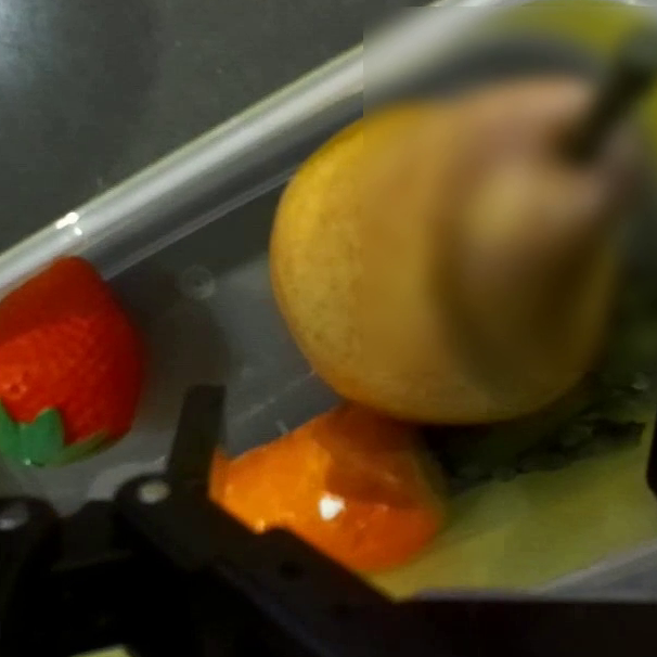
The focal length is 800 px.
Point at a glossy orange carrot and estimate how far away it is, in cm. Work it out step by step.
Position in the image: (345, 475)
Opposite edges: (256, 446), (443, 523)
Span in the image = sqrt((443 - 256)^2 + (523 - 446)^2) = 202 px
Physical span ≈ 4.8 cm
Distance = focal length * physical span / span in the image = 800 * 4.8 / 202 = 19.0 cm
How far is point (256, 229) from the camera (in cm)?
20.3
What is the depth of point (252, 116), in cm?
19.4
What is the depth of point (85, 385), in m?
0.174
